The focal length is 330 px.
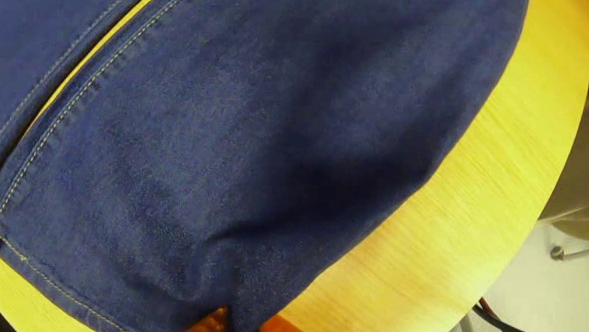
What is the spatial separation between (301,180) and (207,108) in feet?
0.168

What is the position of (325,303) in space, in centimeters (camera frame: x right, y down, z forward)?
(1.5, 6.4, 12.1)

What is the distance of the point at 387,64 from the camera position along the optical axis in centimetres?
12.8

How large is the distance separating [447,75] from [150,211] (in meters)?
0.146

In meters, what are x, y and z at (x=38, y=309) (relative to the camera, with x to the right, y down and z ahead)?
(-0.140, 0.091, 0.118)

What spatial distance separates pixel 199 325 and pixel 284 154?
8.4cm

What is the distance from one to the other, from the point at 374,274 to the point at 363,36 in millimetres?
116

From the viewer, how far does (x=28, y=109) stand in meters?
0.127

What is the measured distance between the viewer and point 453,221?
126mm

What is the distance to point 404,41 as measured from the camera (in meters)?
0.129

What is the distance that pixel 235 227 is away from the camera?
12.3 centimetres

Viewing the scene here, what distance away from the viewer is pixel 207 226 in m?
0.123

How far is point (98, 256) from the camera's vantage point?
0.385ft

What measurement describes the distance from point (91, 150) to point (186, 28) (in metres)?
0.078

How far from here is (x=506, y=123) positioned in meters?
0.132

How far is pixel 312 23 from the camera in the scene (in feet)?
0.431

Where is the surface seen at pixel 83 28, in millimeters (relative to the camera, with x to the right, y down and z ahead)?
(-111, -89, 133)

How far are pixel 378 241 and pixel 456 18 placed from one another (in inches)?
5.05
